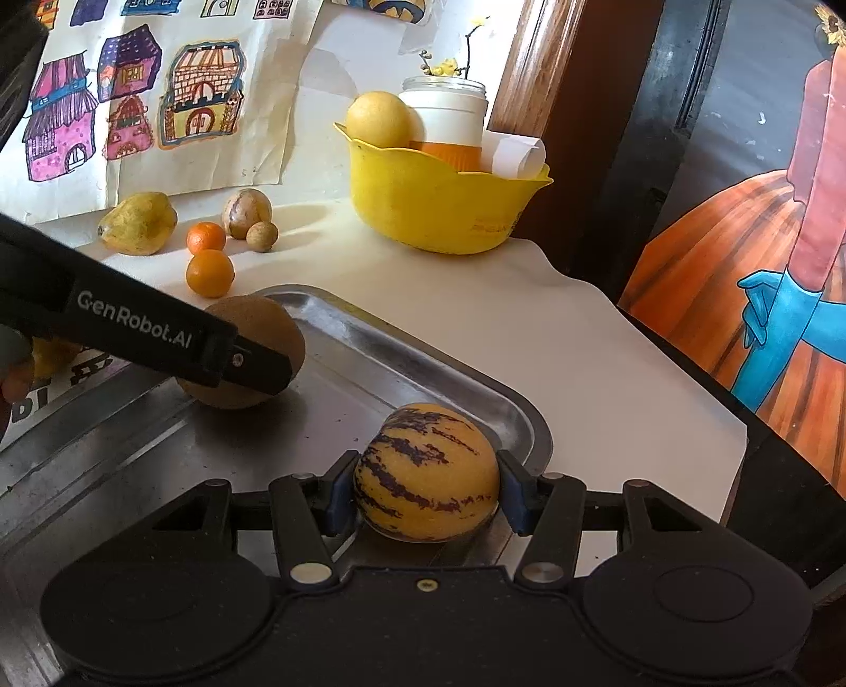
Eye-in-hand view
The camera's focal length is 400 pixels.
Input: Working up from the photo's lower edge, would the striped fruit located at <427, 478> be met sooner than the white jar?
Output: Yes.
Input: If the photo is revealed on screen with a downward wipe, which of the striped fruit located at <427, 478> or the white jar shows up first?
Output: The white jar.
Input: Of the statements the white jar is nearer or the striped fruit located at <427, 478> is nearer, regarding closeness to the lens, which one holds?
Output: The striped fruit is nearer.
Input: After spinning the image half a turn, is the metal tray located at <119, 452> on the left-hand side?
Output: No.
Input: If they were matching objects, which would take up more pixels in this wrist-camera shot, the striped fruit located at <427, 478> or the white jar?
Output: The striped fruit.
